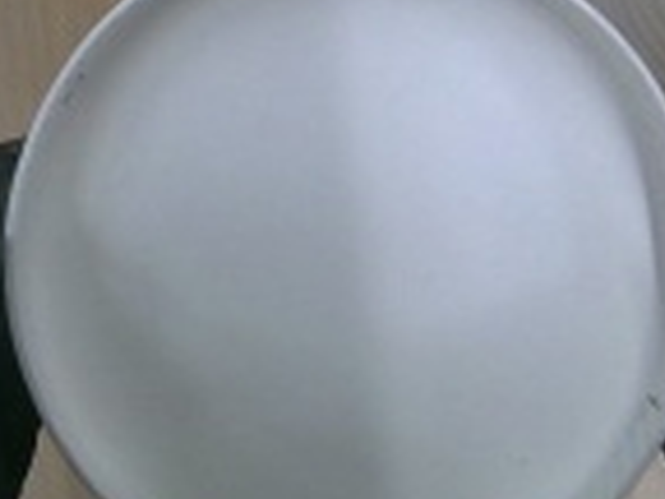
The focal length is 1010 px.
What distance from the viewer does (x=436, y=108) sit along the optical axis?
0.082 meters

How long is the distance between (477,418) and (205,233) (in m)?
0.026

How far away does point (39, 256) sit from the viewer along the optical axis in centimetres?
8.1

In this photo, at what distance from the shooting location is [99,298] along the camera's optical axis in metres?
0.082

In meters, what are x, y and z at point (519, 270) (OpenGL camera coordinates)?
(0.015, -0.001, -0.083)

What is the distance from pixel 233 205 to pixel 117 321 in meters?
0.013

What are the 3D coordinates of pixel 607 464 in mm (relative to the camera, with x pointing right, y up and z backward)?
(21, -17, -82)

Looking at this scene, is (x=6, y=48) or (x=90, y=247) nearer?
(x=90, y=247)

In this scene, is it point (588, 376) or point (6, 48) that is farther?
point (6, 48)

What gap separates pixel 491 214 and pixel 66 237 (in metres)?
0.035

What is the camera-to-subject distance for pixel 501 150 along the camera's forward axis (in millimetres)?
83

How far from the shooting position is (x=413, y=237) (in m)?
0.083

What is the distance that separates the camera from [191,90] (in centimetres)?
8.2

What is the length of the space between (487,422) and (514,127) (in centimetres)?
2.4

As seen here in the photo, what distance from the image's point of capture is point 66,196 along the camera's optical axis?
0.268 ft

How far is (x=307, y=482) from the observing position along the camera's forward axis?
82 millimetres

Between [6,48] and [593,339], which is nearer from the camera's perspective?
[593,339]
